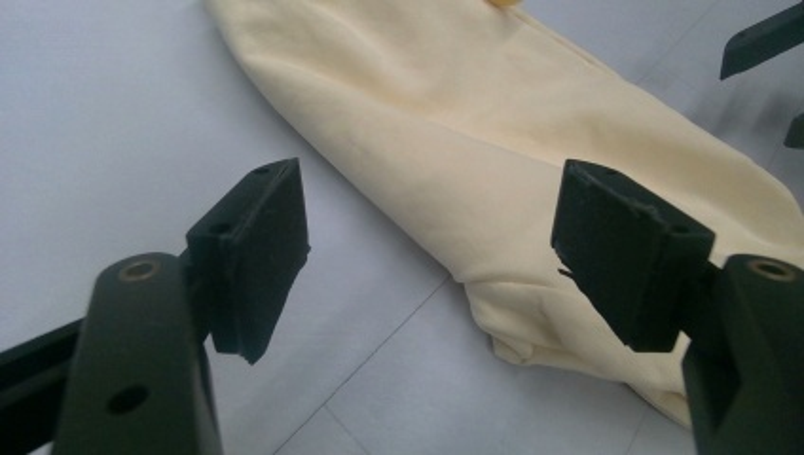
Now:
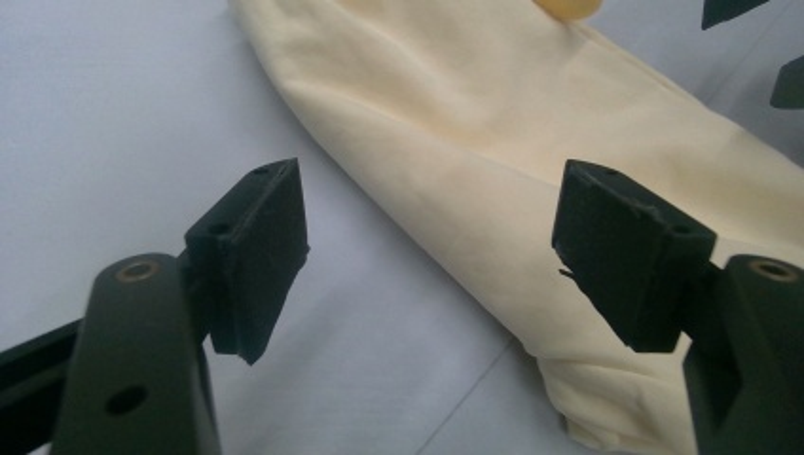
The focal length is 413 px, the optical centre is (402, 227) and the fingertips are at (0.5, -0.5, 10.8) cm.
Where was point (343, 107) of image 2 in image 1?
[297, 77]
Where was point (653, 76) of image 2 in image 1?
[580, 55]
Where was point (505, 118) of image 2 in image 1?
[444, 88]
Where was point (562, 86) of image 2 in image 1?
[498, 62]
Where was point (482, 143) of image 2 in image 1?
[424, 110]
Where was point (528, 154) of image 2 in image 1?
[466, 119]
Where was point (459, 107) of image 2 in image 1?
[402, 79]
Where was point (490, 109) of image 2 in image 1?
[430, 80]
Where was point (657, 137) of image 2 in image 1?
[580, 104]
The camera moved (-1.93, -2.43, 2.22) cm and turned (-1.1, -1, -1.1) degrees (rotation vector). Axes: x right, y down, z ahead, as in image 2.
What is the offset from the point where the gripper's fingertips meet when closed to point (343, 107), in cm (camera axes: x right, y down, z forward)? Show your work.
In image 1: (297, 77)
Lens distortion: small
With the camera's turn undone = (297, 77) rotated by (1.1, 1, 1.1) degrees = (307, 67)
Shift in y = 67 − 107 = -40 px
Pixels from centre = 67 − 227 = -160 px
Depth = (focal length × move down − pixels from centre × move ahead) / shift = (413 × (-2.43) − (-160) × 2.22) / (-40) = (-1003.59 − (-355.2)) / (-40) = -648.39 / (-40) = 16.2 cm
Right of the camera = (x − centre x) × depth / focal length = (343 − 402) × 16.2 / 413 = -2.3 cm
Down from the camera = (y − centre y) × depth / focal length = (107 − 227) × 16.2 / 413 = -4.7 cm
From the fingertips = (right, down, depth) − fingertips = (-2.3, -4.7, 16.2) − (0.5, -0.5, 10.8) = (-2.8, -4.2, 5.4) cm
If I closed now, would that point be between the fingertips? no
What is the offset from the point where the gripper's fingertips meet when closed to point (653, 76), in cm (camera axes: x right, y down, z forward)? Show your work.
In image 1: (580, 55)
Lens distortion: small
With the camera's turn undone = (580, 55) rotated by (1.1, 1, 1.1) degrees = (594, 48)
Shift in x = 594 − 653 = -59 px
Pixels from centre = 594 − 402 = 192 px
Depth = (focal length × move right − pixels from centre × move ahead) / shift = (413 × (-1.93) − 192 × 2.22) / (-59) = (-797.09 − 426.24) / (-59) = -1223.33 / (-59) = 20.7 cm
Right of the camera ≈ 12.7 cm
Down from the camera ≈ -7.7 cm
From the fingertips = (right, down, depth) − fingertips = (12.7, -7.7, 20.7) − (0.5, -0.5, 10.8) = (12.2, -7.2, 9.9) cm
If I closed now, would that point be between the fingertips? no
